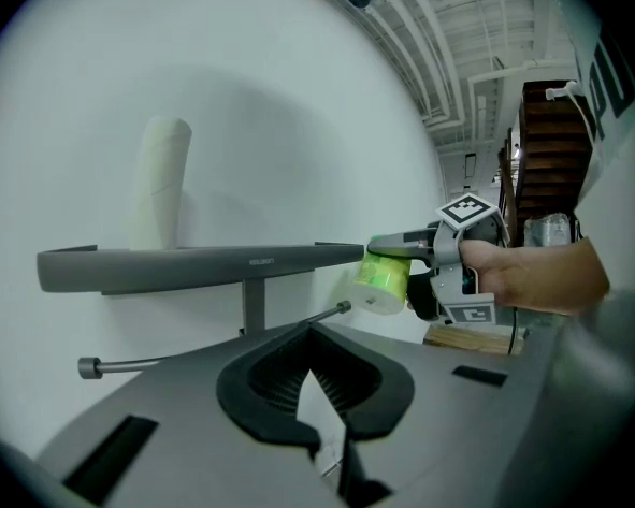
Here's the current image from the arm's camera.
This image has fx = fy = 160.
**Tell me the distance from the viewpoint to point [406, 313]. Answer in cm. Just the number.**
67.6

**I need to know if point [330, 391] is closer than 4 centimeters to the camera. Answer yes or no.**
no

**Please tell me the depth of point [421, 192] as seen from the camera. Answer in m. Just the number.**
0.835

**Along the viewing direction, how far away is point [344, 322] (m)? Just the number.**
0.344

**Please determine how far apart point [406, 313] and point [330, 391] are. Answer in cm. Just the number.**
73.5

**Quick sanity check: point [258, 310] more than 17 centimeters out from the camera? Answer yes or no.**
no

